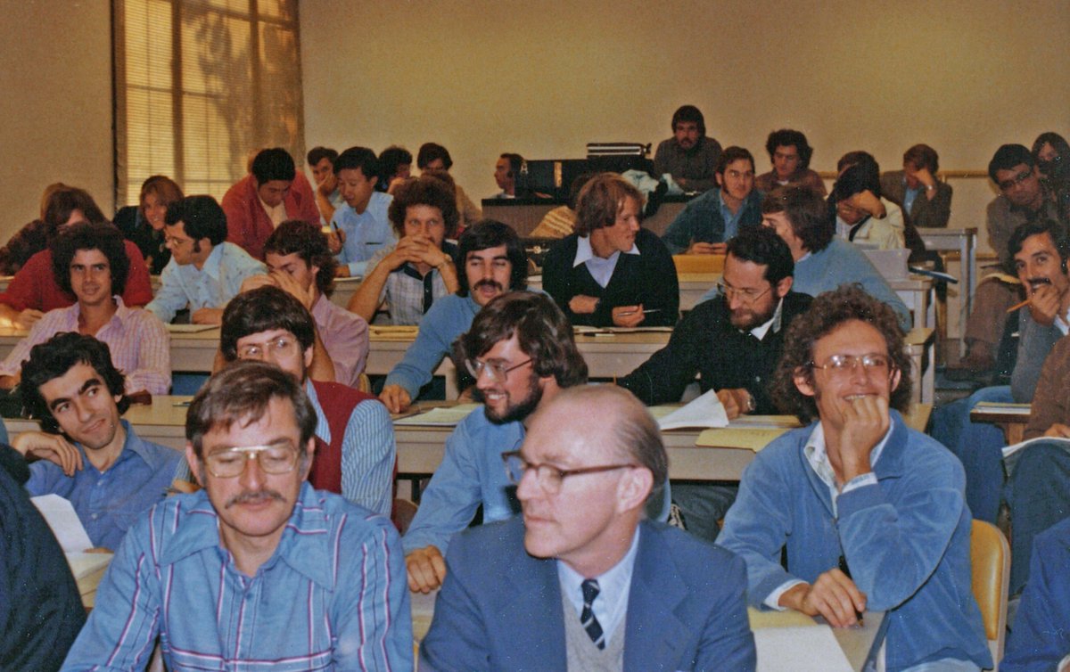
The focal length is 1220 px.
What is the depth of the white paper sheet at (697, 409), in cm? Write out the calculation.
Endpoints: (659, 429), (718, 397)
Actual size ≈ 18.4 cm
Apparent size = sqrt((718 - 659)^2 + (429 - 397)^2) = 67 px
Depth = focal length * actual size / apparent size = 1220 * 18.4 / 67 = 335.0 cm
